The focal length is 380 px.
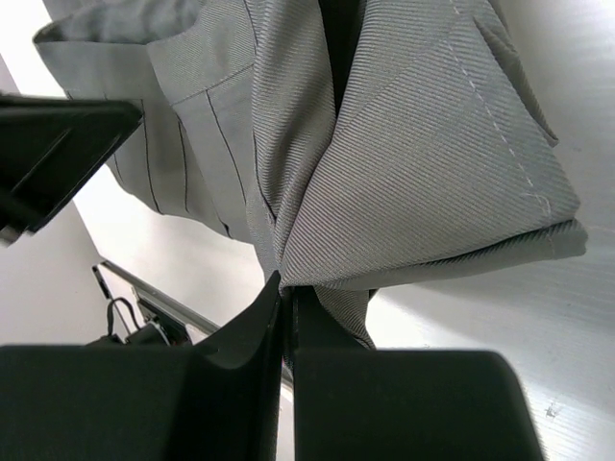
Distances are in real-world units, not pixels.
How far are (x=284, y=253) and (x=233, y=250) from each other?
246 mm

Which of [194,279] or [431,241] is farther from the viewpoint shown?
[194,279]

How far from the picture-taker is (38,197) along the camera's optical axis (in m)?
0.224

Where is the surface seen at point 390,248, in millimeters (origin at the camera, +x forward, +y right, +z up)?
(112, 25, -4)

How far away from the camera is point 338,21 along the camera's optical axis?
0.452 feet

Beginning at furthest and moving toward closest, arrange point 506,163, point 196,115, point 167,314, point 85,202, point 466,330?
point 85,202 > point 167,314 > point 196,115 > point 466,330 > point 506,163

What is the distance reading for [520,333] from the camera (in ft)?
0.610

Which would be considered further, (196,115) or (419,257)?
(196,115)

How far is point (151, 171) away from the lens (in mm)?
306

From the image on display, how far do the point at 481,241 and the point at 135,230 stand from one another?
52.5cm

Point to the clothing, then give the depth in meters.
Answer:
(423, 163), 0.110 meters

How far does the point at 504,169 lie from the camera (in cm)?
10.5

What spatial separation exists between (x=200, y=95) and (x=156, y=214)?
0.831 ft

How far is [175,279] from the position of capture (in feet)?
1.691

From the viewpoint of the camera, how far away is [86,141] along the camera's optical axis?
0.730ft

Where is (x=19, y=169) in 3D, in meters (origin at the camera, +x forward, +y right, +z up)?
(0.215, -0.167, 0.039)

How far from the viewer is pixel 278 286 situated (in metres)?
0.124

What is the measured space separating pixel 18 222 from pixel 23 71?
20.71 inches
